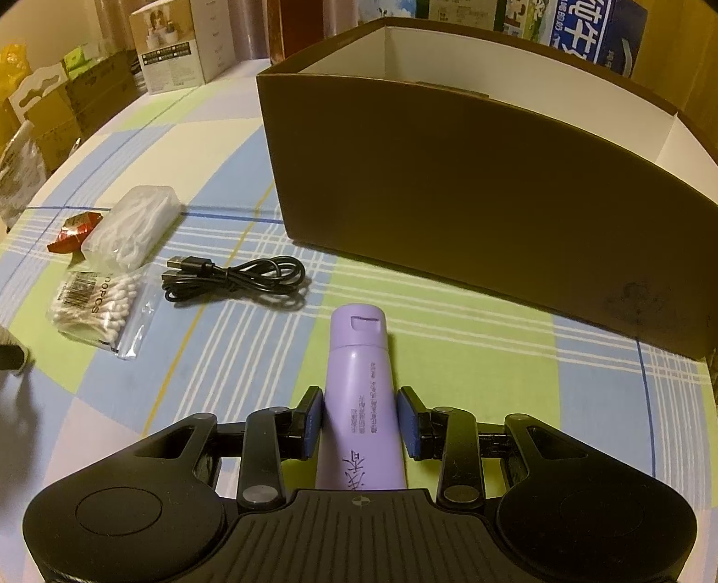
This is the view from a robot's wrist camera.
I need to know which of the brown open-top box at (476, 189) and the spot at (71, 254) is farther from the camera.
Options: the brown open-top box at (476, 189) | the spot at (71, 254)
the spot at (71, 254)
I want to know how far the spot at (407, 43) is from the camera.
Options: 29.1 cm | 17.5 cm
29.1 cm
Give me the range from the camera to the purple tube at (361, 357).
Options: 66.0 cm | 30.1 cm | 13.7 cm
13.7 cm
